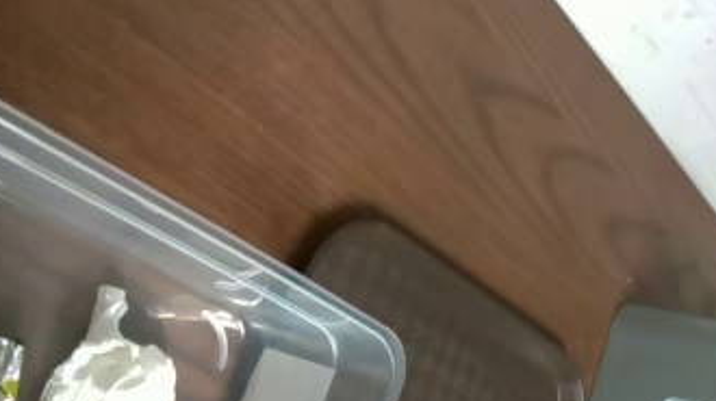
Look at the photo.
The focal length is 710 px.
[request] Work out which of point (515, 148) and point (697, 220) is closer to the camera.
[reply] In the comparison between point (515, 148) and point (697, 220), the closer to the camera is point (515, 148).
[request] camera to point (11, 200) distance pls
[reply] The scene depth at point (11, 200) is 27.5 centimetres.
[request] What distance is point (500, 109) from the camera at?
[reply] The camera's distance to point (500, 109) comes out to 48.6 centimetres.
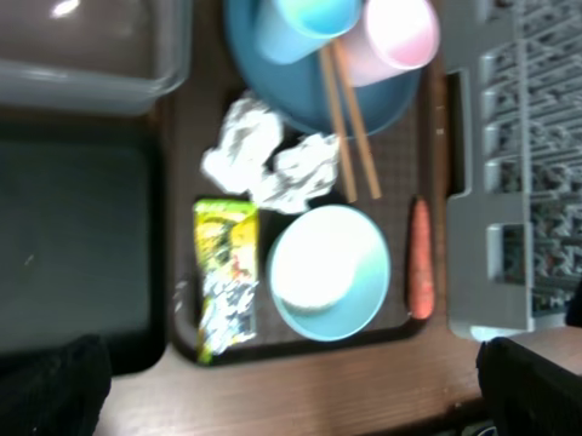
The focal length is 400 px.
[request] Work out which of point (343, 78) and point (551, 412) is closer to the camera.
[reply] In the comparison between point (343, 78) and point (551, 412), the closer to the camera is point (551, 412).
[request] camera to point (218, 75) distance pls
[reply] The scene depth at point (218, 75) is 36.5 centimetres.
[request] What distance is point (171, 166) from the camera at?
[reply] The camera's distance to point (171, 166) comes out to 34.4 centimetres.
